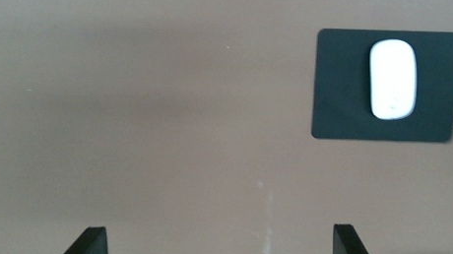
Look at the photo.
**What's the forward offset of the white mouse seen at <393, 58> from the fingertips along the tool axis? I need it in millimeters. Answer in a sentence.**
Ignoring sideways offset, the white mouse seen at <393, 58> is ahead of the fingertips along the gripper's pointing direction by 359 millimeters.

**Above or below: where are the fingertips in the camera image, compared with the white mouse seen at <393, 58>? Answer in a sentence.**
The fingertips appear below the white mouse seen at <393, 58> in the camera image.

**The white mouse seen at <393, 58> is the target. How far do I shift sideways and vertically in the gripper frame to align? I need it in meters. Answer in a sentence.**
To center the white mouse seen at <393, 58> on the tool axis, the gripper moves 0.209 meters right and 0.071 meters up.

